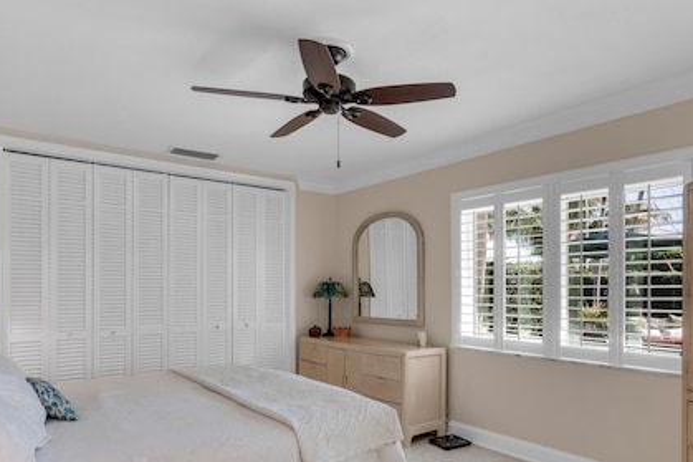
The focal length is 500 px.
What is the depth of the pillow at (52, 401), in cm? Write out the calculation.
Edge pixels: (26, 378), (76, 419)
Actual size ≈ 31.0 cm
Apparent size = √((76 − 26)² + (419 − 378)²) = 65 px
Distance from the camera = focal length × actual size ÷ apparent size = 500 × 31.0 ÷ 65 = 238.5 cm
